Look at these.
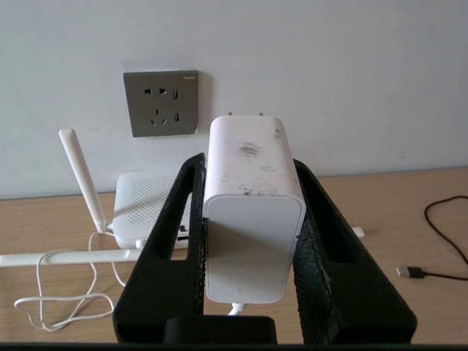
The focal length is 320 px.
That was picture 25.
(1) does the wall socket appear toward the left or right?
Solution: left
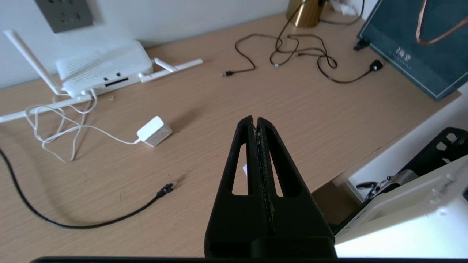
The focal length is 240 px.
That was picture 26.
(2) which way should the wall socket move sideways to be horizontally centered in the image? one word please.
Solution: right
